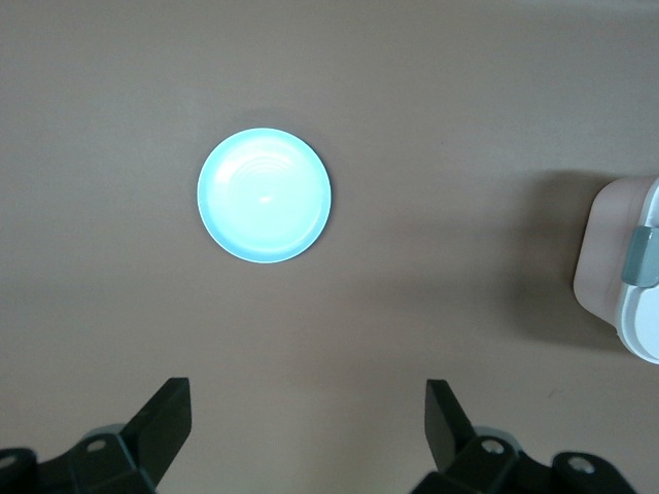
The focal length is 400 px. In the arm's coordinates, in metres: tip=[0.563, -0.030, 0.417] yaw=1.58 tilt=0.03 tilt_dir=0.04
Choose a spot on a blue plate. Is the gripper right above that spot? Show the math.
Blue plate: at (266, 197)
Going straight down, the gripper lands at: (325, 258)
Gap right in the image ≈ -0.082 m
Gap up in the image ≈ 0.091 m
Image right, in the arm's axes = (cos(yaw), sin(yaw)) = (cos(1.58), sin(1.58)) = (-0.009, 1.000)
Image up, in the arm's axes = (-sin(yaw), cos(yaw)) = (-1.000, -0.009)
Move = gap right × image right + gap up × image up = -0.082 × (-0.009, 1.000) + 0.091 × (-1.000, -0.009) = (-0.090, -0.083) m
Target = tip + move = (0.563, -0.030) + (-0.090, -0.083) = (0.473, -0.113) m
Distance to move = √((-0.090)² + (-0.083)²) = 0.122 m
Lined up (within 0.02 m)? 0.122 ≥ 0.02, so no
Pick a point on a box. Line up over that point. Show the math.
Box: at (622, 273)
Going straight down, the gripper lands at: (325, 258)
Gap right in the image ≈ 0.331 m
Gap up in the image ≈ -0.001 m
Image right, in the arm's axes = (cos(yaw), sin(yaw)) = (cos(1.58), sin(1.58)) = (-0.009, 1.000)
Image up, in the arm's axes = (-sin(yaw), cos(yaw)) = (-1.000, -0.009)
Move = gap right × image right + gap up × image up = 0.331 × (-0.009, 1.000) + (-0.001) × (-1.000, -0.009) = (-0.002, 0.331) m
Target = tip + move = (0.563, -0.030) + (-0.002, 0.331) = (0.561, 0.301) m
Distance to move = √((-0.002)² + 0.331²) = 0.331 m
Lined up already (within 0.02 m)? 0.331 ≥ 0.02, so no
